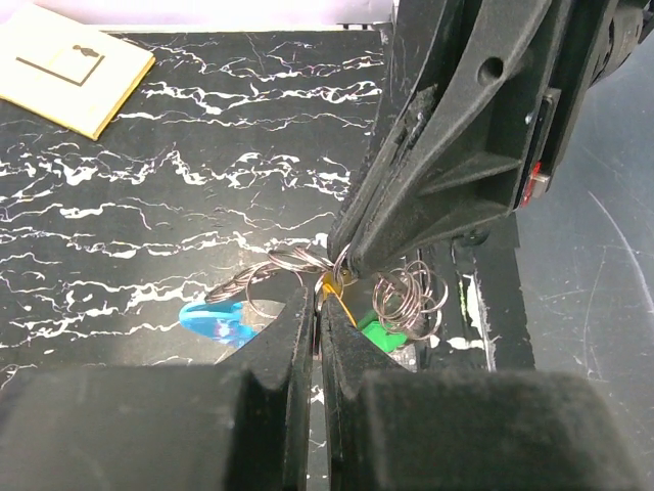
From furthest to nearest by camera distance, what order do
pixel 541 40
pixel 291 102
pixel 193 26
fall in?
1. pixel 193 26
2. pixel 291 102
3. pixel 541 40

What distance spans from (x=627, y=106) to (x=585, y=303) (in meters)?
0.314

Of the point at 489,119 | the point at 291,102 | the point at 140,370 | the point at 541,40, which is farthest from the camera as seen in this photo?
the point at 291,102

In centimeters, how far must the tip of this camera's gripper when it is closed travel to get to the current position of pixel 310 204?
36.5

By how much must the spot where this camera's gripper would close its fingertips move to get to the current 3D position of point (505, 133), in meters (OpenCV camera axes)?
(0.074, -0.064, 0.006)

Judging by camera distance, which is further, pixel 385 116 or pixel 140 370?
pixel 385 116

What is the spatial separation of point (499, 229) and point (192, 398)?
20.78 inches

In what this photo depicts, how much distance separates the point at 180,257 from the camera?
0.479 meters

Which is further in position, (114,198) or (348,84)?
(348,84)

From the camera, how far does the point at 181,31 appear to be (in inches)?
23.14

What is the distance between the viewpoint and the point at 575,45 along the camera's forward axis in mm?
142

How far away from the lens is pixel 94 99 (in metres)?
0.531

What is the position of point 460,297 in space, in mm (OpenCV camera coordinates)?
(168, 58, 477)

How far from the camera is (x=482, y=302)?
47.2cm

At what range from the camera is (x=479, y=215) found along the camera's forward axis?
0.168 m

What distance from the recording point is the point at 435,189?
14.6cm

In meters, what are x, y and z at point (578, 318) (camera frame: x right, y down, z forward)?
(0.309, 0.084, 0.473)

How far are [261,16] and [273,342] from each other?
639 millimetres

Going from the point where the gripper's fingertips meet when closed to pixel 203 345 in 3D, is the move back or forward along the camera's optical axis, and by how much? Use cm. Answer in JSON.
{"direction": "forward", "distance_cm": 29.8}

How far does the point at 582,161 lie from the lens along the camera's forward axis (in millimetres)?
542

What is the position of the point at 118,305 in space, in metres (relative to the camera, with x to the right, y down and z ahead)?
(-0.232, 0.065, 0.458)

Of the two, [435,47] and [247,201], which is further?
[247,201]

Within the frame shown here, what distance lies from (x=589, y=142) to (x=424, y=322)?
0.355m

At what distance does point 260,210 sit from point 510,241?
315 millimetres

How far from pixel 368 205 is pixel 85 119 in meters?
0.521

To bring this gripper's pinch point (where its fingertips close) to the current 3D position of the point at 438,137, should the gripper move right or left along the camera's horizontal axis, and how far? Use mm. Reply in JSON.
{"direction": "right", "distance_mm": 42}

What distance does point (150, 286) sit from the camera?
46.6 cm
